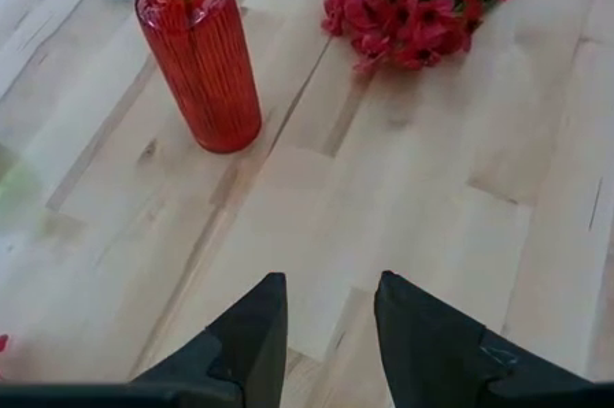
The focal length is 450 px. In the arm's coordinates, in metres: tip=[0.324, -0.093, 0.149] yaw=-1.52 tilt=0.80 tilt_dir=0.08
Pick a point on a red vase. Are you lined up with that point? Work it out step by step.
Red vase: pixel (185, 2)
Spot straight below the gripper: (320, 367)
Offset right in the image ≈ -0.064 m
Offset up in the image ≈ 0.156 m
Image right, in the arm's axes = (cos(yaw), sin(yaw)) = (cos(-1.52), sin(-1.52)) = (0.051, -0.999)
Image up, in the arm's axes = (-sin(yaw), cos(yaw)) = (0.999, 0.051)
Move = offset right × image right + offset up × image up = -0.064 × (0.051, -0.999) + 0.156 × (0.999, 0.051) = (0.153, 0.072) m
Target = tip + move = (0.324, -0.093) + (0.153, 0.072) = (0.477, -0.021) m
Distance to move = √(0.153² + 0.072²) = 0.169 m
Lined up (within 0.02 m)? 0.169 ≥ 0.02, so no
